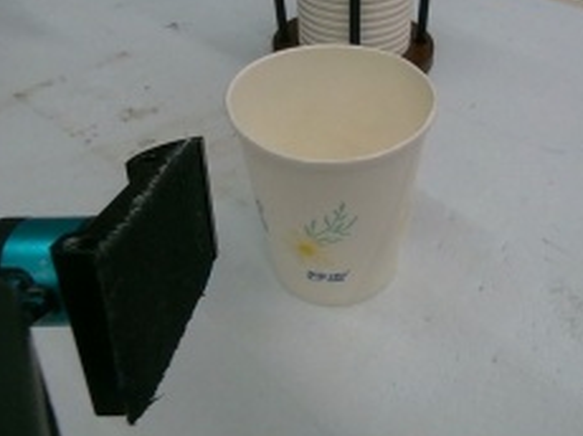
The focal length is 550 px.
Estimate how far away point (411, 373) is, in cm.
19.6
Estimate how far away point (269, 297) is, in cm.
22.0
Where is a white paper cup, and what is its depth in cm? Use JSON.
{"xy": [328, 105], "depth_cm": 21.5}
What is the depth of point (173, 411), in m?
0.183
